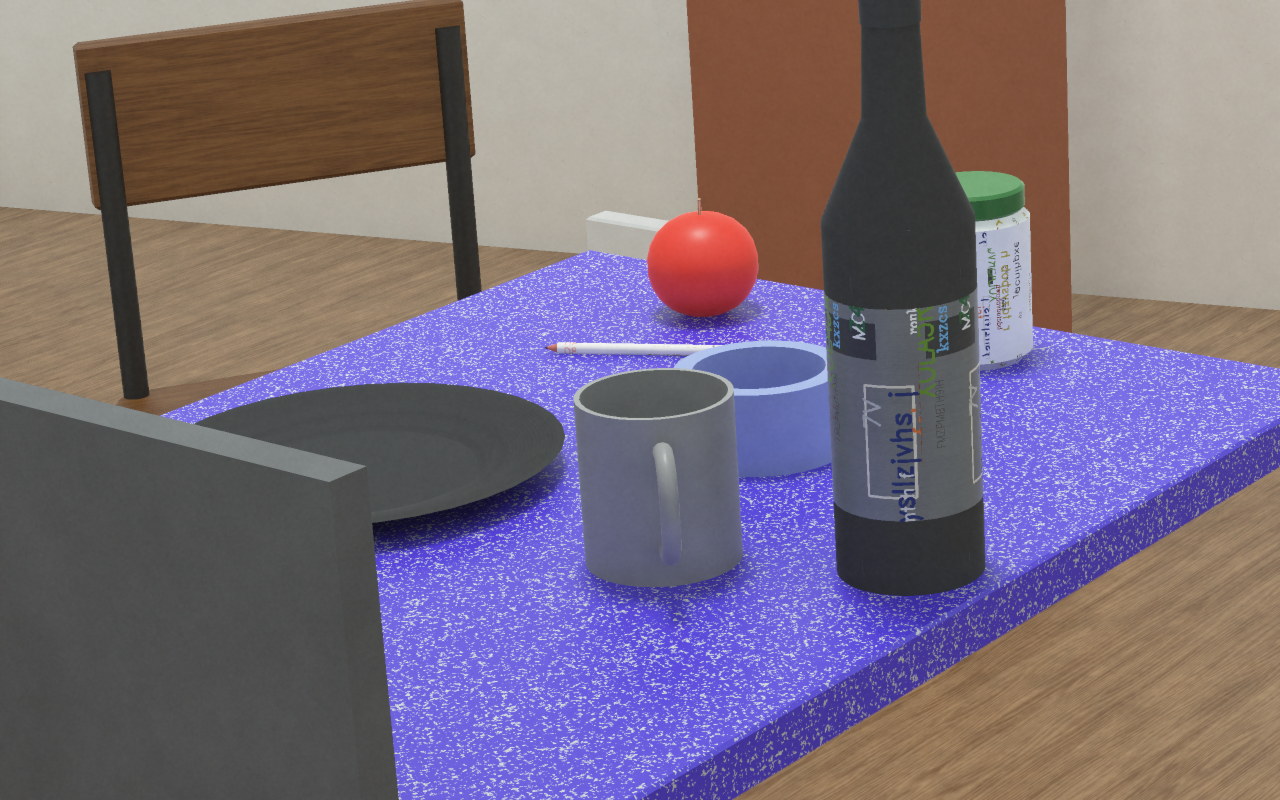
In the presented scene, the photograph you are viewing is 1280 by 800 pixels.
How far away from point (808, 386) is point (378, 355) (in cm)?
37.1

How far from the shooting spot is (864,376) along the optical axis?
1538 mm

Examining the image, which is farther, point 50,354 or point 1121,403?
point 50,354

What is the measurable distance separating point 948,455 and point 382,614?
0.297m

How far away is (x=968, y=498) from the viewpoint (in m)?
1.565

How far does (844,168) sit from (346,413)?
1.468 ft

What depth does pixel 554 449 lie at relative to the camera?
1760mm

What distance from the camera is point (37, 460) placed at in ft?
4.239

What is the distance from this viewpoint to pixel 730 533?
1.612 m

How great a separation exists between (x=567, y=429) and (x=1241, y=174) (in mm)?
3232

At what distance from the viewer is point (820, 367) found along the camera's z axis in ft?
5.871

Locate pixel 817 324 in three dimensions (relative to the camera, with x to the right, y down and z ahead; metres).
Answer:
(0.113, -0.048, 2.004)

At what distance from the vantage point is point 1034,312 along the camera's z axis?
4.258m

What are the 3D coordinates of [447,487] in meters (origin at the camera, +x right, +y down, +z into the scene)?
(-0.107, 0.049, 1.748)

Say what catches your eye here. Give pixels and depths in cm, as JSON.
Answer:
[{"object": "pen", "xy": [627, 349], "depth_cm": 196.5}]

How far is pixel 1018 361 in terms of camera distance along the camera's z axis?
1907 mm

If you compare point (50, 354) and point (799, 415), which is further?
point (50, 354)

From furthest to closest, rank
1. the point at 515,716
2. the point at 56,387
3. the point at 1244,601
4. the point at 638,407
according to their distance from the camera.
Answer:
1. the point at 56,387
2. the point at 1244,601
3. the point at 638,407
4. the point at 515,716
